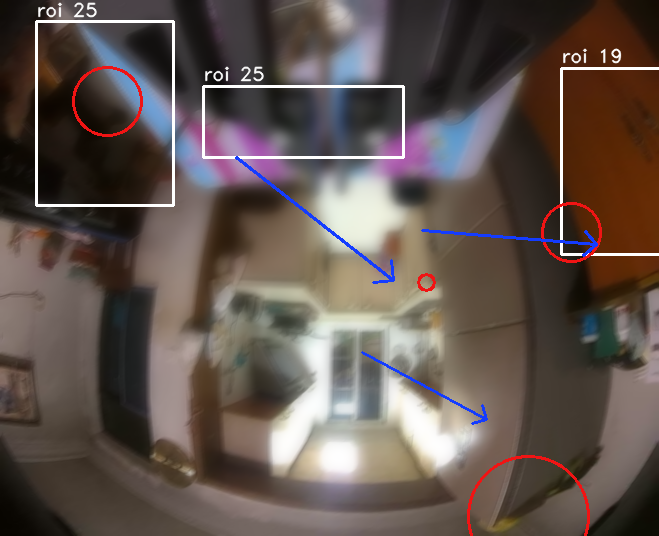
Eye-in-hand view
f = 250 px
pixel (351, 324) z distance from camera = 3.351m
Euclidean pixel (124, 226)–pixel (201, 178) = 0.606m
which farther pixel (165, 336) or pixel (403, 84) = pixel (165, 336)
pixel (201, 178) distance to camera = 0.632m
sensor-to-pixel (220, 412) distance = 1.317m
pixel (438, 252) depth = 1.147m
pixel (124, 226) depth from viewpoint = 0.114m
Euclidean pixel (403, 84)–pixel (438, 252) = 1.204m
